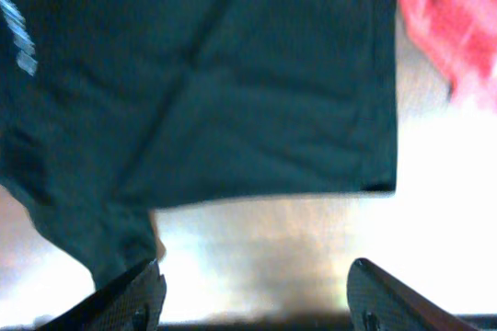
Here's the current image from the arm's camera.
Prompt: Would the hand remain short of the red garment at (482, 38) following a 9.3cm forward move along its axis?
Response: yes

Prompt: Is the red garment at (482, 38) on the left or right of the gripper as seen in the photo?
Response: right

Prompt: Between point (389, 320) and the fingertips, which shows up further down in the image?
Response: point (389, 320)

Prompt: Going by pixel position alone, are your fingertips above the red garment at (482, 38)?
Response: no

